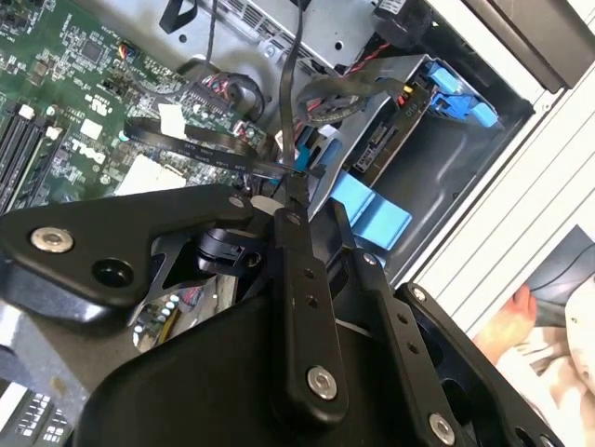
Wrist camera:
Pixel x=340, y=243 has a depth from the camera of 12.5 centimeters.
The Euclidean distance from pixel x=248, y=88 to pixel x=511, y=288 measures 41.2 centimeters.
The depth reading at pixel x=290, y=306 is 7.9 centimeters.
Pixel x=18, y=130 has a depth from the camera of 26.9 centimeters.
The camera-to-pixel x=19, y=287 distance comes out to 6.2 centimeters.
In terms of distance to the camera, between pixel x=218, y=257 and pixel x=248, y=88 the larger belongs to pixel x=248, y=88.
